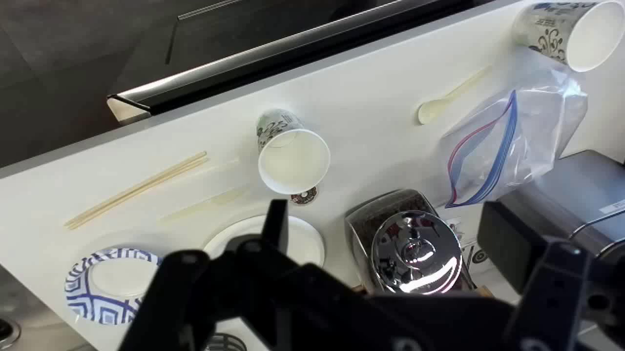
Which is farther out, the surface at (24, 296) or the surface at (9, 248)?
A. the surface at (9, 248)
B. the surface at (24, 296)
B.
camera to the surface at (362, 138) distance pls
A. 114 centimetres
B. 57 centimetres
C. 226 centimetres
D. 29 centimetres
B.
Now find how far the surface at (9, 248) is from the surface at (347, 212).
A. 24 centimetres
B. 51 centimetres
B.
Give the 3D distance separating the surface at (450, 129) and the surface at (24, 296).
A. 91 centimetres
B. 173 centimetres
A.
How far from the camera would you say the surface at (450, 129) is?
A. 61 centimetres
B. 28 centimetres
C. 90 centimetres
D. 41 centimetres
A.
